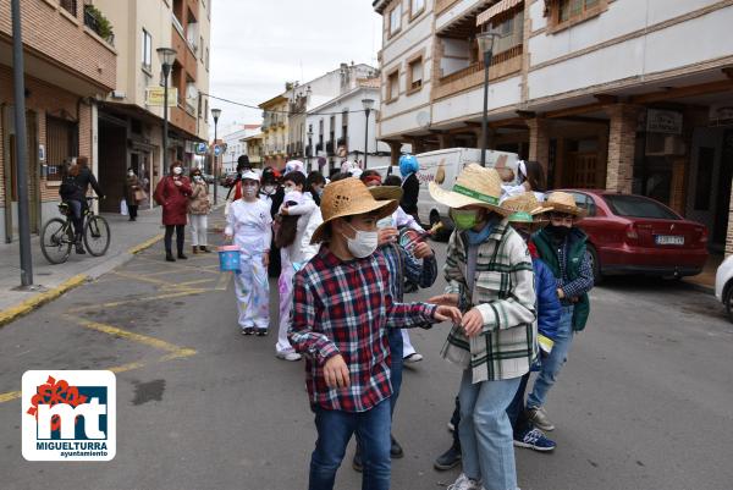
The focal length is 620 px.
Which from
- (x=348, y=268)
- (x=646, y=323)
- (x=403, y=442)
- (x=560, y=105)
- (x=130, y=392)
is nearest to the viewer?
(x=348, y=268)

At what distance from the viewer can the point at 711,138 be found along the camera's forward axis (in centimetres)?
1639

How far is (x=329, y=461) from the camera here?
2.51 meters

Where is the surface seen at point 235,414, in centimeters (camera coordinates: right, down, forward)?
(-89, 115, 419)

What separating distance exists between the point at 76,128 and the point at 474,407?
640 inches

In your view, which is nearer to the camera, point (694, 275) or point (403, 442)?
point (403, 442)

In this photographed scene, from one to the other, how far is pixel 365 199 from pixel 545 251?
1.78 m

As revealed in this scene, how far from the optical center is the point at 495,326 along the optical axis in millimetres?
2646

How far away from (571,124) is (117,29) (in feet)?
47.2

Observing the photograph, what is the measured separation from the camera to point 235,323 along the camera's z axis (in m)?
6.92

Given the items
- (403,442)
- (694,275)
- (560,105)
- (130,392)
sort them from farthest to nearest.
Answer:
(560,105) → (694,275) → (130,392) → (403,442)

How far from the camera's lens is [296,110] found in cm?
6156

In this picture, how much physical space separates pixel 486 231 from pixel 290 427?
2026 millimetres

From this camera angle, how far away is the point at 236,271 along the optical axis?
20.4ft

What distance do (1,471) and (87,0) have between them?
554 inches

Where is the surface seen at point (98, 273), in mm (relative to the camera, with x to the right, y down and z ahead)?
(-4311, 452, 9930)

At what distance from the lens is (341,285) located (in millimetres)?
2457

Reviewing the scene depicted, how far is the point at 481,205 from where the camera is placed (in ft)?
8.98

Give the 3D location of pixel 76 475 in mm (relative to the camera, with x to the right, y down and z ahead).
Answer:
(-1572, 1251, 3346)

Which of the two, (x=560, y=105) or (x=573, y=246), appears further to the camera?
(x=560, y=105)

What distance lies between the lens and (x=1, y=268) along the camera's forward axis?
9406 mm

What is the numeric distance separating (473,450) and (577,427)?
140 centimetres
